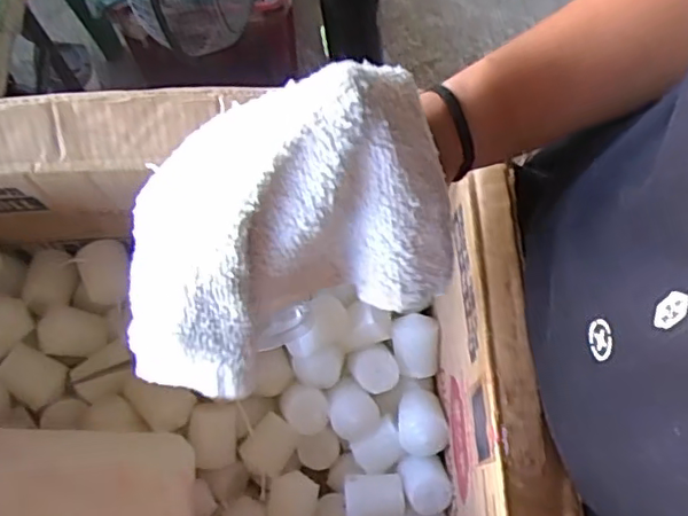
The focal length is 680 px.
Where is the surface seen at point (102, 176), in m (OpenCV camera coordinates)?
(-0.150, -0.051, 0.421)

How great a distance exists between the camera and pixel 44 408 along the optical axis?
0.511m

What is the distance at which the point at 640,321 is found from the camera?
255 millimetres

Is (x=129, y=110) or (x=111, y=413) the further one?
(x=111, y=413)

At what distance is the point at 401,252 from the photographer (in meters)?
0.300

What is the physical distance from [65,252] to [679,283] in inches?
18.14

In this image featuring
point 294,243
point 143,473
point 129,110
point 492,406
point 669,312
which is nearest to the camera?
point 669,312

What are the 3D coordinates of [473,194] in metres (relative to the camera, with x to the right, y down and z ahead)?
(0.078, -0.038, 0.407)

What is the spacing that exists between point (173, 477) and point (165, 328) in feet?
0.723

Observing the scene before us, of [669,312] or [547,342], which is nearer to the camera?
[669,312]

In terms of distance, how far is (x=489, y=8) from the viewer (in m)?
1.746

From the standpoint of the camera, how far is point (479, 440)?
41.8 cm

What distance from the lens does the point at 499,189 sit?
40.2cm

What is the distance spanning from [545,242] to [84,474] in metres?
0.345

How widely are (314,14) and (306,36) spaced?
0.070 metres

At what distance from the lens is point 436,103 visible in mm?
336

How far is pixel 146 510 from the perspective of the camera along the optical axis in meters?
0.464

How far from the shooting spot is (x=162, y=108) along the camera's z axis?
1.316 feet

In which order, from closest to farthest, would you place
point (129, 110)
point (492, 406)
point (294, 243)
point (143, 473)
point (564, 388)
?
point (294, 243)
point (564, 388)
point (492, 406)
point (129, 110)
point (143, 473)

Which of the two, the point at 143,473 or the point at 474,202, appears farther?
the point at 143,473

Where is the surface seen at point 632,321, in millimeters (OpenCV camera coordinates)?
(111, 25, 261)

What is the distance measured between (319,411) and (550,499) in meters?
0.224

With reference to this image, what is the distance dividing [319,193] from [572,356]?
0.451 feet
